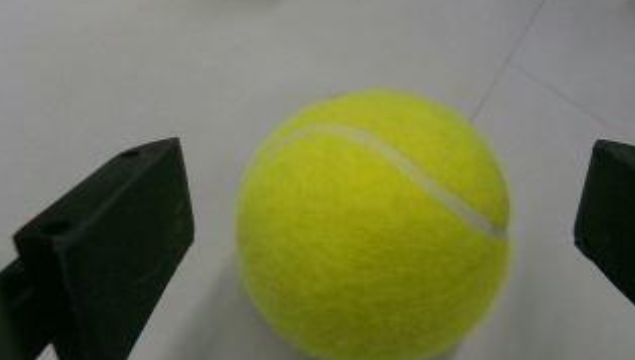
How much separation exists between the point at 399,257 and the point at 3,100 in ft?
0.46

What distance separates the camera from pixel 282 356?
0.12 meters

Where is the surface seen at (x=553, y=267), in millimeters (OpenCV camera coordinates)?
(81, 30, 142)

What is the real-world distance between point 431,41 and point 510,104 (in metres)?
0.04

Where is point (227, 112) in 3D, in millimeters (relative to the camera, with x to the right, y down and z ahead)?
(-30, -23, 153)

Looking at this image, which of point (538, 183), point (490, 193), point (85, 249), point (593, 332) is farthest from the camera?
point (538, 183)

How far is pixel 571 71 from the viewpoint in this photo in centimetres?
17.7

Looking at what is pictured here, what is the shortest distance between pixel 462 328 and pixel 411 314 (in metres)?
0.02

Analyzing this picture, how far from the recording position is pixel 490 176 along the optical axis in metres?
0.09

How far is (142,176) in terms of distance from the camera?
0.08 m

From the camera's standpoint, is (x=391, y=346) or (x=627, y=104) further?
(x=627, y=104)

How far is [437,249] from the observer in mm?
78

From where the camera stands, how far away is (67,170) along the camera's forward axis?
0.14 m

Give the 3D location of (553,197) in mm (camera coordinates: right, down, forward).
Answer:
(86, 6, 153)

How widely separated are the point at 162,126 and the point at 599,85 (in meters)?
0.17

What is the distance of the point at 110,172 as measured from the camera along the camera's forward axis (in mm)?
80

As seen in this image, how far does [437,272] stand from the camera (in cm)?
7.8

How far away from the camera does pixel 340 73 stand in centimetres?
16.4

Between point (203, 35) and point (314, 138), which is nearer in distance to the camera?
point (314, 138)

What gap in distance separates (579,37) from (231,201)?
16.4cm

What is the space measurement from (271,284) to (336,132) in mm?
32

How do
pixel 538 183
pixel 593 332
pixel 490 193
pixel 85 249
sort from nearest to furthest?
pixel 85 249 < pixel 490 193 < pixel 593 332 < pixel 538 183

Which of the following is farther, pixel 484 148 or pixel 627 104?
pixel 627 104
